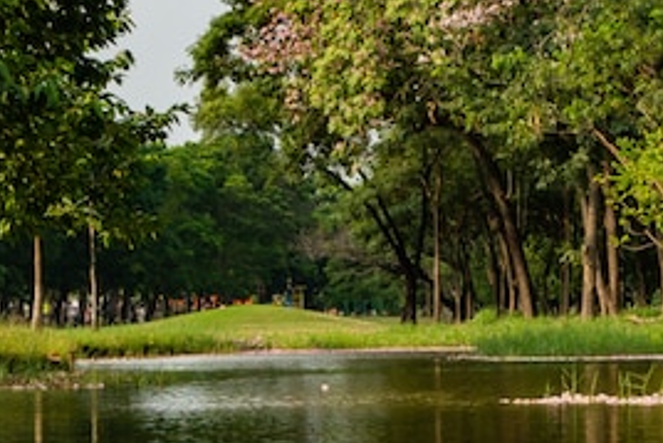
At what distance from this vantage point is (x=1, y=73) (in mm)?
21471

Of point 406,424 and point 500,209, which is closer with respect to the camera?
point 406,424

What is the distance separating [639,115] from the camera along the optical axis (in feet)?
158

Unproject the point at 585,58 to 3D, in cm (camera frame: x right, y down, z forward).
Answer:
(490, -316, 4007)

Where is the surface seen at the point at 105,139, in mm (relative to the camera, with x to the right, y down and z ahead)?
(-4397, -1594, 41034)

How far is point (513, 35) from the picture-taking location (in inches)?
1809

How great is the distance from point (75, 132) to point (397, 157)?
39.6 m

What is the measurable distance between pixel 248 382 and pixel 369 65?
7.99 m

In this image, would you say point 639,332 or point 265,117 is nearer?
point 639,332

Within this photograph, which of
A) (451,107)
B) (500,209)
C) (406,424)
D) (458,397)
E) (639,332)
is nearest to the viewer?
(406,424)

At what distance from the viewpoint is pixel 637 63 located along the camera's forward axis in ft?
146

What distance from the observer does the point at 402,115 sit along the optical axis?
52201 millimetres

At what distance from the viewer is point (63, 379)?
3136 centimetres

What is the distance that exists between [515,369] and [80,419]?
39.1ft

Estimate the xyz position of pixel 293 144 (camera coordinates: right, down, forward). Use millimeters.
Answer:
(-1197, -2408, 65631)

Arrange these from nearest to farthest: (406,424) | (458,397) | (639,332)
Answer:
1. (406,424)
2. (458,397)
3. (639,332)

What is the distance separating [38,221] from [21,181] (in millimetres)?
3367

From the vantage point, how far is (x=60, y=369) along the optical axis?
35374 mm

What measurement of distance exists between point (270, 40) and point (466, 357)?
659 inches

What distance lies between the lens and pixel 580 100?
148ft

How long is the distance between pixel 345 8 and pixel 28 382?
30.8ft

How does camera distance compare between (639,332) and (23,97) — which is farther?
(639,332)

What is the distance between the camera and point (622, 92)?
4681 centimetres
